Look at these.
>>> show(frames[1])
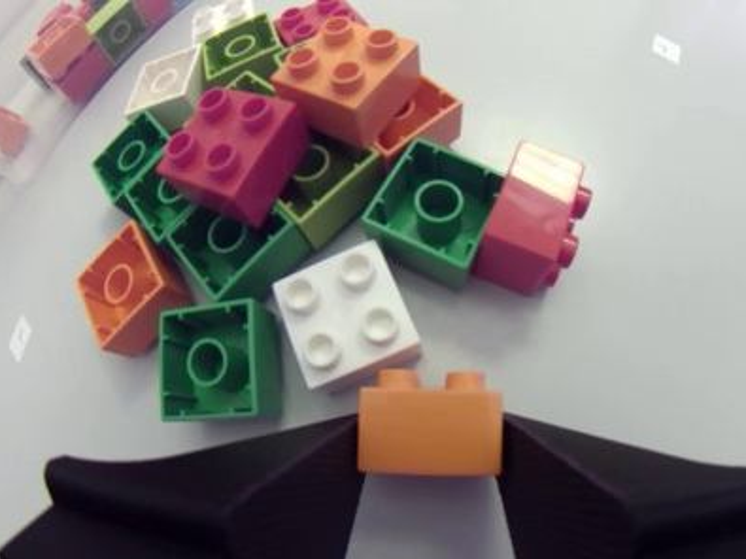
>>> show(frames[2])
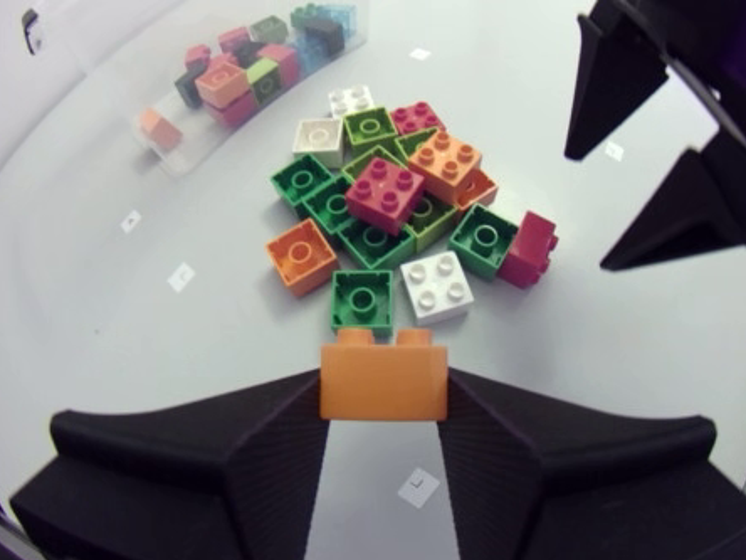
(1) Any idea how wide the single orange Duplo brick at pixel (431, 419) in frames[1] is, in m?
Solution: 0.019 m
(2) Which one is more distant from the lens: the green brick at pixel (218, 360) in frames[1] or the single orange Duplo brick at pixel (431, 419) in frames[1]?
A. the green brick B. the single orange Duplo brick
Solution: A
